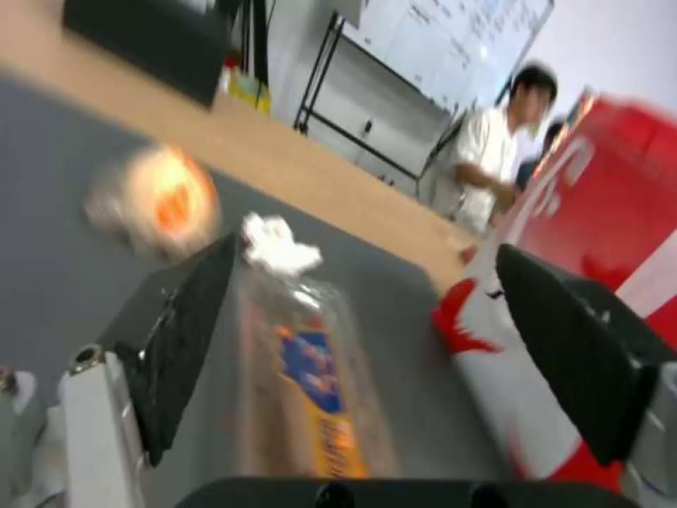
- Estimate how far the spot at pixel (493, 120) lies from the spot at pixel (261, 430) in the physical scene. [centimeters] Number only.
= 223
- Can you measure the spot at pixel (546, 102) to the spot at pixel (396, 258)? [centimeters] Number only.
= 202
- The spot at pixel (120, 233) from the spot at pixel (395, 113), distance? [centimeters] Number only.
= 328
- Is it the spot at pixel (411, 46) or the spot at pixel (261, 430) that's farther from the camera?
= spot at pixel (411, 46)
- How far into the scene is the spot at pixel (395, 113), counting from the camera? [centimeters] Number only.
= 332
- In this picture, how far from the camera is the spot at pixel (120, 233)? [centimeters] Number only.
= 29
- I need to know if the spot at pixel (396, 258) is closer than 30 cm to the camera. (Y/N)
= N
